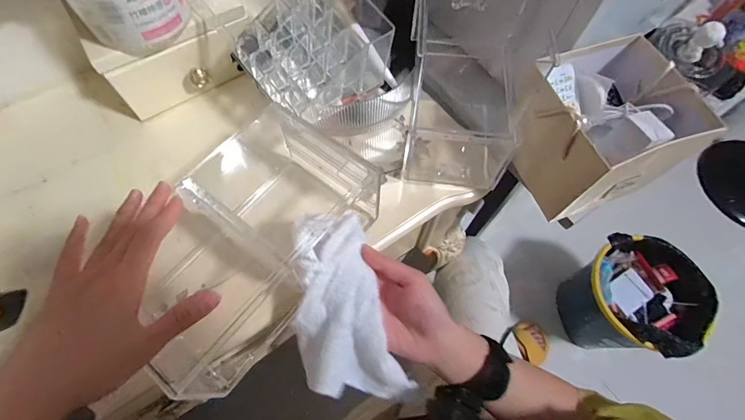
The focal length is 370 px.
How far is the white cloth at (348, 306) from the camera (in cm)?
35.0
